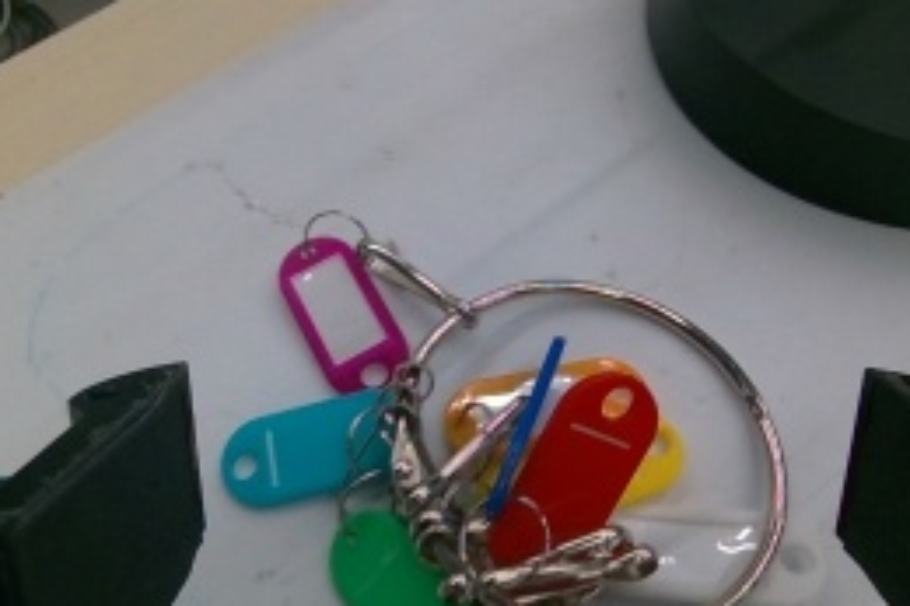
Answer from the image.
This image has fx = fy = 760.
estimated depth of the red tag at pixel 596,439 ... 14.7cm
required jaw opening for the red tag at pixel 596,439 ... 1.9cm
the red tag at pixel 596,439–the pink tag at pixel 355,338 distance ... 7.3cm
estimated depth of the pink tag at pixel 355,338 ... 19.4cm
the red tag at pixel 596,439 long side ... 4.2cm
